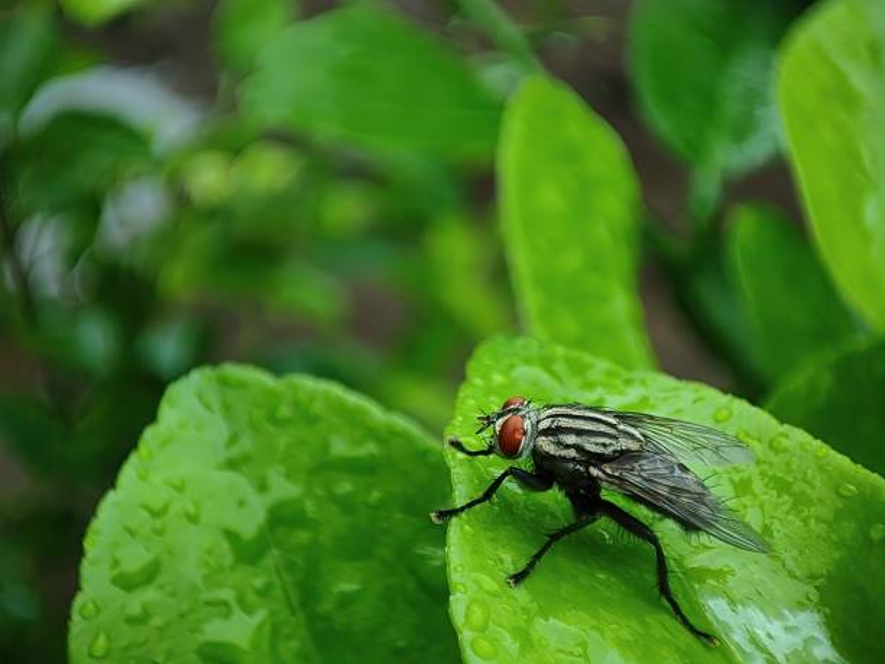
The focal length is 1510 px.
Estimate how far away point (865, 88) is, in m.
0.071
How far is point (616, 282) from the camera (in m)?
0.079
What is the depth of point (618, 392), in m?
0.066
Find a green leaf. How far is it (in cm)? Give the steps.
Position in the image: (570, 224)
Edge pixels: (538, 77), (602, 355)
Span in the image = sqrt((602 - 538)**2 + (355 - 77)**2) = 285 px
True span ~ 1.5 cm
Depth = focal length * true span / span in the image = 1510 * 1.5 / 285 = 7.9 cm
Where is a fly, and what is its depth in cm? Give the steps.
Position in the image: (616, 469)
Edge pixels: (451, 440), (764, 541)
Span in the image = sqrt((764 - 451)**2 + (541 - 440)**2) = 329 px
True span ~ 1.4 cm
Depth = focal length * true span / span in the image = 1510 * 1.4 / 329 = 6.4 cm
